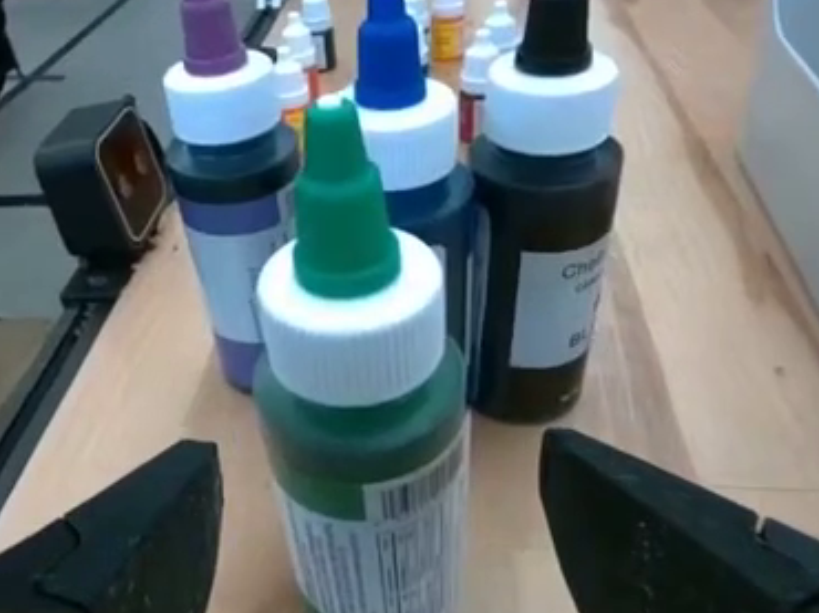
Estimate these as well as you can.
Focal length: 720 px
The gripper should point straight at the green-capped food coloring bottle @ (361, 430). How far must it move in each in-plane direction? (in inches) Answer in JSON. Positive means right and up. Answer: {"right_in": -0.2, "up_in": 0.2}
